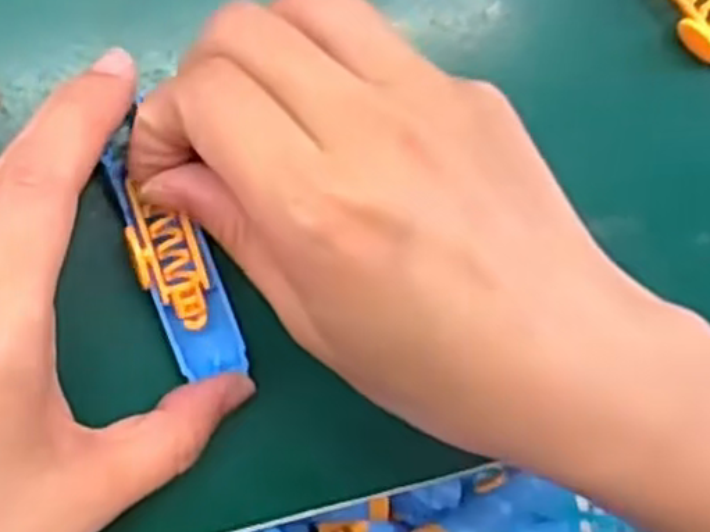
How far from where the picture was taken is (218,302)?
9.90 inches

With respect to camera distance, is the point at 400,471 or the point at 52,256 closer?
the point at 52,256

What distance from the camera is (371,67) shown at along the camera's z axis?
213mm

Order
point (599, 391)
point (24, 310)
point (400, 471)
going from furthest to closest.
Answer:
point (400, 471)
point (599, 391)
point (24, 310)

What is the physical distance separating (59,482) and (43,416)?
0.056ft

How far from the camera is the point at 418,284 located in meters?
0.200

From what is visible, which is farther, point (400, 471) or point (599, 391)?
point (400, 471)

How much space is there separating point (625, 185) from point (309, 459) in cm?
12.5

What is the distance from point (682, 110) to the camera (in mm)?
311

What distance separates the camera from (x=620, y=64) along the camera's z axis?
30.6cm

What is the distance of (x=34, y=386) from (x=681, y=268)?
0.644ft

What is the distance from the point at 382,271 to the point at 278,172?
0.095 ft

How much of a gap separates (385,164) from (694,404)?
0.289ft

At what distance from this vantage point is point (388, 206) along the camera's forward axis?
19.8cm

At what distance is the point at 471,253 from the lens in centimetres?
20.6

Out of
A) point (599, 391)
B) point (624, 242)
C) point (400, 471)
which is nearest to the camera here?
point (599, 391)

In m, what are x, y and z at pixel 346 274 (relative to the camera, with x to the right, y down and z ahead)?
(-0.002, 0.002, 0.197)

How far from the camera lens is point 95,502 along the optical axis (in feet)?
0.723

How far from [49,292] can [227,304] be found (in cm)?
6.2

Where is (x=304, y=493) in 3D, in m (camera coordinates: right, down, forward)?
(-0.014, 0.064, 0.269)

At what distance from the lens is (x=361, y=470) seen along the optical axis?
27.2 cm

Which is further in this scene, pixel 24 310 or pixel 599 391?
pixel 599 391

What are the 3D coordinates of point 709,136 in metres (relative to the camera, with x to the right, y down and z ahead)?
(0.102, -0.038, 0.315)
